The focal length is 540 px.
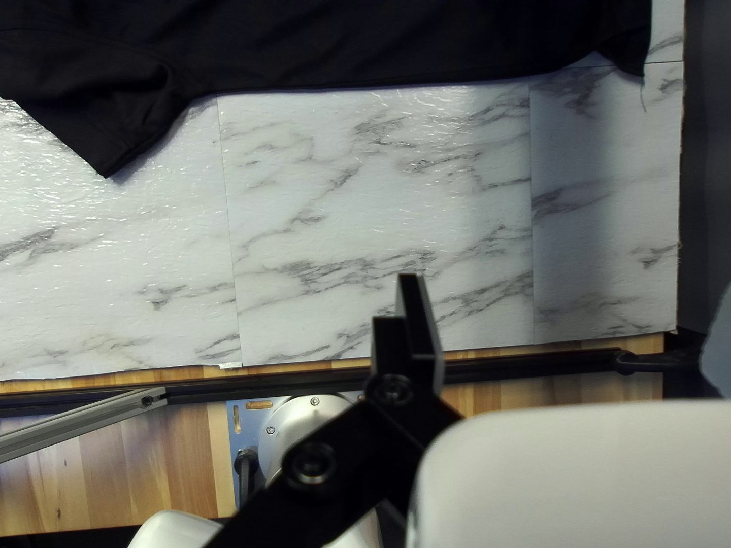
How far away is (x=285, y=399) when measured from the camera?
1.814ft

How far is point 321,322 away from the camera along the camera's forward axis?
55.2 centimetres

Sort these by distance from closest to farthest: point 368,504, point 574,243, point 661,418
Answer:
point 661,418 → point 368,504 → point 574,243

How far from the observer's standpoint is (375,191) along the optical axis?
535 mm

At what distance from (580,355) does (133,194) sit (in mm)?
488

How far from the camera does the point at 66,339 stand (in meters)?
0.531

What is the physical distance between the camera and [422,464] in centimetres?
7.7

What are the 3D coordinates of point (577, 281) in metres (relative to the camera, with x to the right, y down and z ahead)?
(0.222, 0.008, 0.569)

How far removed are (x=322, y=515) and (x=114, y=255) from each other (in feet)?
1.635

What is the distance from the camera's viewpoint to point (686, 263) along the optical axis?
574 mm

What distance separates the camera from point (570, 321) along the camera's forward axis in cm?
57.5

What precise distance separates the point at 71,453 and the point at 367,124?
456 mm

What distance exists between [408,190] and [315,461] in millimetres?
464

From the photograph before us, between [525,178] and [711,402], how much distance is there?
1.619 feet

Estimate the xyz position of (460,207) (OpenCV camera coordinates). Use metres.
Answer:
(0.095, -0.067, 0.544)

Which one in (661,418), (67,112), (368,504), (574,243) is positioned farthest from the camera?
(574,243)

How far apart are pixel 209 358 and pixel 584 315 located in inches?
15.56

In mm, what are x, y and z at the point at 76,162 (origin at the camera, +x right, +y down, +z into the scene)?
(-277, -107, 505)

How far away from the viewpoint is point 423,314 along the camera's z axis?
119 millimetres

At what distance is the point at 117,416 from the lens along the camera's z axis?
495 mm

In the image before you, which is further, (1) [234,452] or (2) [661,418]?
(1) [234,452]

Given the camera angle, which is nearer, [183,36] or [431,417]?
[431,417]

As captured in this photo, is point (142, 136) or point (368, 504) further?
point (142, 136)
